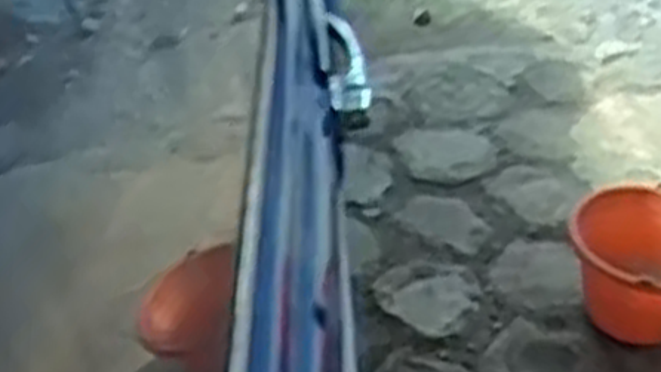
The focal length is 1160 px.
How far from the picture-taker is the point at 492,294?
73.99 inches

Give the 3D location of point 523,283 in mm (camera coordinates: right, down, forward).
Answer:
(311, 158, 1883)

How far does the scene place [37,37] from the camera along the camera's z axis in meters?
2.840

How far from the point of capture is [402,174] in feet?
6.803

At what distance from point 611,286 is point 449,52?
780mm

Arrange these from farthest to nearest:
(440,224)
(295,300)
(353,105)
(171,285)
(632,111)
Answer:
(632,111), (440,224), (171,285), (353,105), (295,300)

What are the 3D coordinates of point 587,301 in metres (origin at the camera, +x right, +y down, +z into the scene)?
(0.395, 0.178, 1.800)

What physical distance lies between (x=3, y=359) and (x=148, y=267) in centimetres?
33.5

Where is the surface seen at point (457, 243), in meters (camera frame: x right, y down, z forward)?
(0.213, 0.098, 1.970)

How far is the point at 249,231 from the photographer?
564 millimetres

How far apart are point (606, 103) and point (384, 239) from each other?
55.0 cm

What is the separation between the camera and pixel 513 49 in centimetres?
245.6

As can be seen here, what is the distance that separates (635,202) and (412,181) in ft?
1.481

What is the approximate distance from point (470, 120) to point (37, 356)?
3.226ft

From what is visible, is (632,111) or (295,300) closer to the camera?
(295,300)

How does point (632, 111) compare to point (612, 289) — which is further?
point (632, 111)

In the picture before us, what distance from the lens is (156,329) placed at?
5.662 feet

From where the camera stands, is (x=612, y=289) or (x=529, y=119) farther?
(x=529, y=119)

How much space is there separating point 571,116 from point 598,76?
121 mm

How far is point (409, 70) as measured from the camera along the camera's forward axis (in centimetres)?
236.2

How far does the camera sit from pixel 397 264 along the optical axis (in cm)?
194.3

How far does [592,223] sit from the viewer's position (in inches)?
69.14

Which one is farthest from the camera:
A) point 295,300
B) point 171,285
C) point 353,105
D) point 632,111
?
point 632,111
